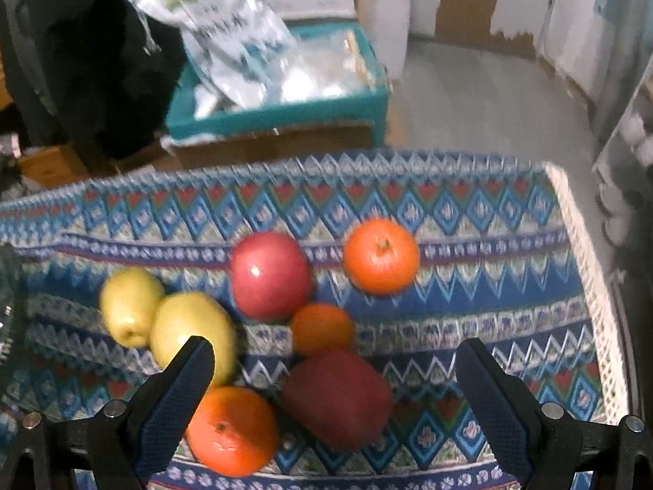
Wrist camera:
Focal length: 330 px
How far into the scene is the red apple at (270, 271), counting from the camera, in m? 0.228 m
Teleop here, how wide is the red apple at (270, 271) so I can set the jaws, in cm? 6.1 cm
